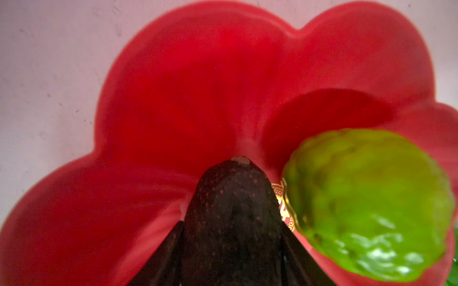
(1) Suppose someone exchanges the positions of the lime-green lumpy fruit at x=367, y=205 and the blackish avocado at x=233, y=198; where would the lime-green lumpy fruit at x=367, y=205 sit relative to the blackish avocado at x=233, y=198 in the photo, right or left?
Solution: left
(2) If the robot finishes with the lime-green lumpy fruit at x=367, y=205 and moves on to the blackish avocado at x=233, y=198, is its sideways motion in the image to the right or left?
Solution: left
